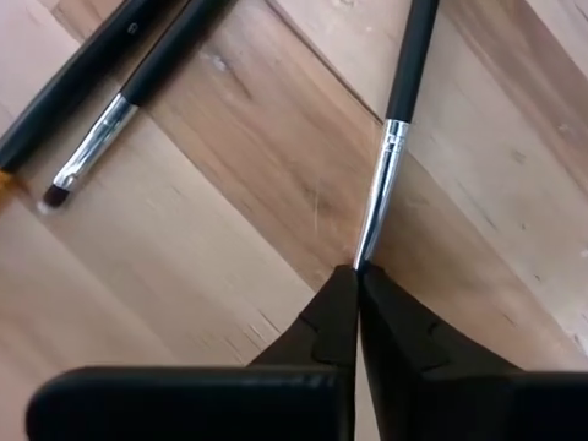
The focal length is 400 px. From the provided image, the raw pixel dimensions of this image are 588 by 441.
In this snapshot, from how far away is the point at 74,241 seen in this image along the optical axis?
9.4 cm

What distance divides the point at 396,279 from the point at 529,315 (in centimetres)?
3.3

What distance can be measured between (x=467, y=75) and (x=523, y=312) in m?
0.056

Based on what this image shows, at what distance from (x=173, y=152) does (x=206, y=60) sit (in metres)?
0.021

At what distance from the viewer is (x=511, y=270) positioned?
87 millimetres

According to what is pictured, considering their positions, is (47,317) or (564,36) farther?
(47,317)

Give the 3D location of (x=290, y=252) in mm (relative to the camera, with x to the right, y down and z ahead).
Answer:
(-1, 7, 91)

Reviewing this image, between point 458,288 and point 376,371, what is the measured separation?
27 millimetres

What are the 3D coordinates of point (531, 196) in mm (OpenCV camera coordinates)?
(52, -5, 84)

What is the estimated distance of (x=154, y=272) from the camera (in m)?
0.094

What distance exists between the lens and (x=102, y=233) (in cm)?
9.3

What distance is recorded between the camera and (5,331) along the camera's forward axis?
3.97 inches

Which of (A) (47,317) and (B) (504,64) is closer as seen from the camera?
(B) (504,64)

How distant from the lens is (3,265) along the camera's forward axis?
3.83 inches

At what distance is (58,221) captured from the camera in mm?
94

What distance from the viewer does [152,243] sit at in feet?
0.305

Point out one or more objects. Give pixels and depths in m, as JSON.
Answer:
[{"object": "table", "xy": [516, 159], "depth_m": 0.082}]
